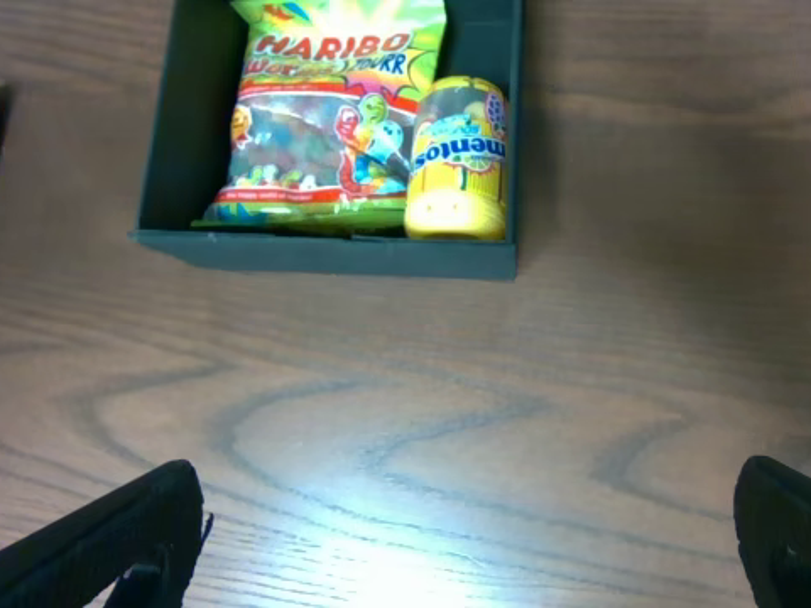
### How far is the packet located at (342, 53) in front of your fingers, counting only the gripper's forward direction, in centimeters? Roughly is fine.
Approx. 32 cm.

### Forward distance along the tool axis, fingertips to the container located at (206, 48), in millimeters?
Approx. 299 mm.

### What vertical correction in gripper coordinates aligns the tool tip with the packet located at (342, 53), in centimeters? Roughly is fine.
Up by 7 cm.

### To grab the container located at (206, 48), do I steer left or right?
Left.

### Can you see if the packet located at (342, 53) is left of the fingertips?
Yes.

